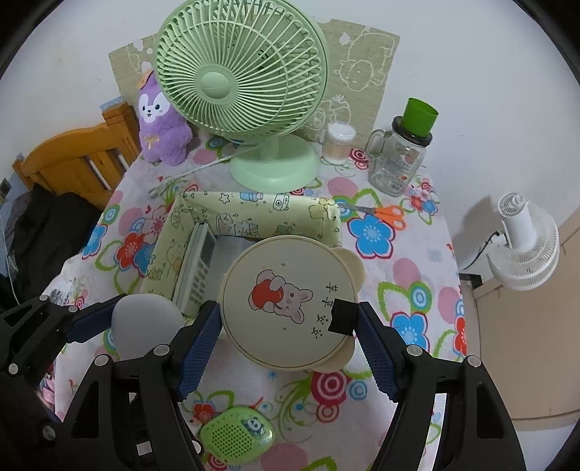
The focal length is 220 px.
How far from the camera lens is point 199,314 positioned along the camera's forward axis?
98 millimetres

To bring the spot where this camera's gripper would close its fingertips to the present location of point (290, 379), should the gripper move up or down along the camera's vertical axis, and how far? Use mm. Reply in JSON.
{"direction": "down", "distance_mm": 125}

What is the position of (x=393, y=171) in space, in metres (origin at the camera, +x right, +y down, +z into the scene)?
(0.180, -0.132, 0.337)

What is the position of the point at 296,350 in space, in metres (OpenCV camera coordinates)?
(0.004, 0.052, 0.105)

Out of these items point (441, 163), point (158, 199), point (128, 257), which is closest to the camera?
point (128, 257)

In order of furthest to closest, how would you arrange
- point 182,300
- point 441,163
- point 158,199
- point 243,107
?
1. point 441,163
2. point 158,199
3. point 182,300
4. point 243,107

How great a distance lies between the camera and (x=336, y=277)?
0.378ft

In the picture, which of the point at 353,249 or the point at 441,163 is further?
the point at 441,163

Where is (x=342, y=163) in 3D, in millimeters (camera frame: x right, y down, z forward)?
(110, -172, 422)

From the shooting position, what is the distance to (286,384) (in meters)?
0.237

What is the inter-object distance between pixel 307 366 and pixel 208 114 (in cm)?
27.1

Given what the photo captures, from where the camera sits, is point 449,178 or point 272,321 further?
point 449,178

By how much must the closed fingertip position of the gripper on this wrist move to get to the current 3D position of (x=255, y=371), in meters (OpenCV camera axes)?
(-0.042, 0.116, 0.114)

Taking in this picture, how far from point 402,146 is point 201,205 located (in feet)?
1.023

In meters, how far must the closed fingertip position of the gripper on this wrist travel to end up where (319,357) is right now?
0.035

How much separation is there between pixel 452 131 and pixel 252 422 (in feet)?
2.158

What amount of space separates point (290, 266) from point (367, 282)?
0.221 metres

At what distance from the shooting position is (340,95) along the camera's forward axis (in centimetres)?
35.6

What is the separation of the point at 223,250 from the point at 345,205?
0.214 metres

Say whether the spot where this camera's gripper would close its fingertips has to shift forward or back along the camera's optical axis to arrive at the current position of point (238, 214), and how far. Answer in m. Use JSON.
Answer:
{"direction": "forward", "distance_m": 0.137}

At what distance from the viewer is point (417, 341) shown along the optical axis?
0.263 metres

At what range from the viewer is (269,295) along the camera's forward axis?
0.114m

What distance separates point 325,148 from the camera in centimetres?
40.8

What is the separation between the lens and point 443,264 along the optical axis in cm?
32.4

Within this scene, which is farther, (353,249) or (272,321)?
(353,249)

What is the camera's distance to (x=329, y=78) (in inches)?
12.88

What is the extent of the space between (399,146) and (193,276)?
0.356 meters
